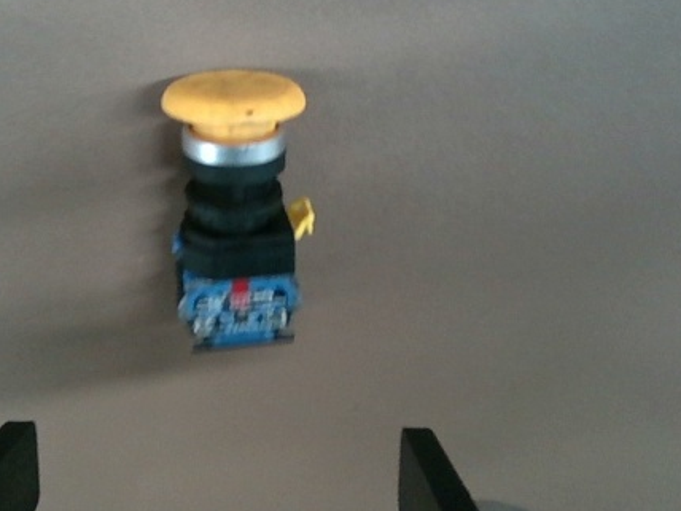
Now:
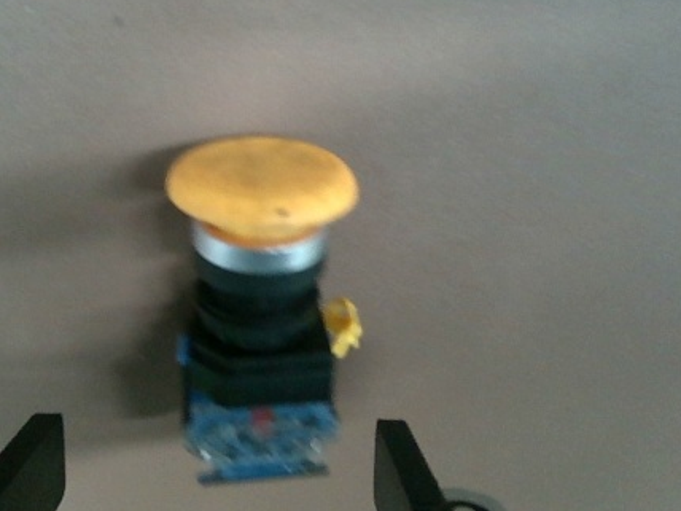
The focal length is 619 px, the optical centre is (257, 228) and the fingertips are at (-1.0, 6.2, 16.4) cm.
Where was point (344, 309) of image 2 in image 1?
[303, 204]
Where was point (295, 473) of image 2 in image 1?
[267, 340]
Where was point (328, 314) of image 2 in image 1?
[291, 211]
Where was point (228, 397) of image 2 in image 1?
[213, 271]
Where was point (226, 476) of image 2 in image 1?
[213, 344]
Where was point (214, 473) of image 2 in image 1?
[203, 341]
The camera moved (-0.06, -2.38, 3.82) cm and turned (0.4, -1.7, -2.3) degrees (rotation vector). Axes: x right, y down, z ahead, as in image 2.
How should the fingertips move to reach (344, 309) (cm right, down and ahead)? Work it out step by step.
Same point in image 1: (303, 204)
Lens distortion: small
With the camera's turn undone = (303, 204) rotated by (-0.4, 1.7, 2.3) degrees = (322, 211)
Shift in y = 211 − 309 = -98 px
Pixels from centre = 211 − 228 = -17 px
Depth = (focal length × move down − pixels from centre × move ahead) / shift = (619 × (-2.38) − (-17) × 3.82) / (-98) = (-1473.22 − (-64.94)) / (-98) = -1408.28 / (-98) = 14.4 cm
Right of the camera = (x − centre x) × depth / focal length = (344 − 257) × 14.4 / 619 = 2.0 cm
Down from the camera = (y − centre y) × depth / focal length = (309 − 228) × 14.4 / 619 = 1.9 cm
Offset = (right, down, depth) − fingertips = (2.0, 1.9, 14.4) − (-1.0, 6.2, 16.4) = (3.0, -4.3, -2.0) cm
Between the fingers? no
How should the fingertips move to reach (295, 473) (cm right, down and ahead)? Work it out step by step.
Same point in image 1: (267, 340)
Lens distortion: small
With the camera's turn undone = (267, 340) rotated by (-0.4, 1.7, 2.3) degrees = (281, 345)
Shift in y = 345 − 473 = -128 px
Pixels from centre = 345 − 228 = 117 px
Depth = (focal length × move down − pixels from centre × move ahead) / shift = (619 × (-2.38) − 117 × 3.82) / (-128) = (-1473.22 − 446.94) / (-128) = -1920.16 / (-128) = 15.0 cm
Right of the camera = (x − centre x) × depth / focal length = (295 − 257) × 15.0 / 619 = 0.9 cm
Down from the camera = (y − centre y) × depth / focal length = (473 − 228) × 15.0 / 619 = 5.9 cm
Offset = (right, down, depth) − fingertips = (0.9, 5.9, 15.0) − (-1.0, 6.2, 16.4) = (1.9, -0.3, -1.4) cm
Between the fingers? yes
